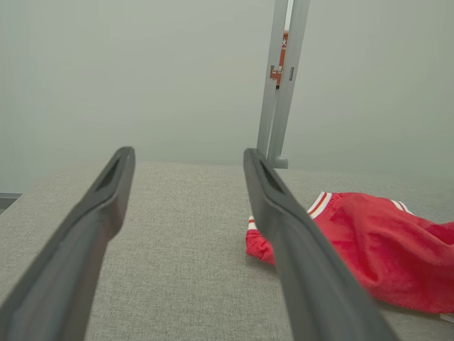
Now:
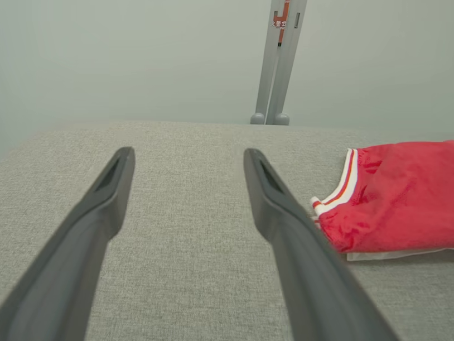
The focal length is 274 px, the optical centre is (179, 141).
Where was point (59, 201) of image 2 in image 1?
hidden
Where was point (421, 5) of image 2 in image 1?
[404, 61]
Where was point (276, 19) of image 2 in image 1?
[273, 75]
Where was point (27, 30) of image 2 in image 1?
[52, 78]
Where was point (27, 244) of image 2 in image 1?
hidden
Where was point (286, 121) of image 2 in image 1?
[285, 164]
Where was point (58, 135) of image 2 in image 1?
[77, 174]
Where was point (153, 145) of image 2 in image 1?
[161, 185]
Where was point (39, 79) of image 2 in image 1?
[58, 121]
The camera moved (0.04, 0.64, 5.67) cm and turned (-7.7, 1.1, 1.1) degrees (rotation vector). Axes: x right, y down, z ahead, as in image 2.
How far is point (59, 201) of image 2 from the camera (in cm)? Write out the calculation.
Same point in image 1: hidden, so can't triangulate
Estimated depth: about 28.8 cm
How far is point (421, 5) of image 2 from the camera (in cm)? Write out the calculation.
Same point in image 1: (404, 61)
Lens distortion: too large to triangulate
Estimated depth: about 60.7 cm
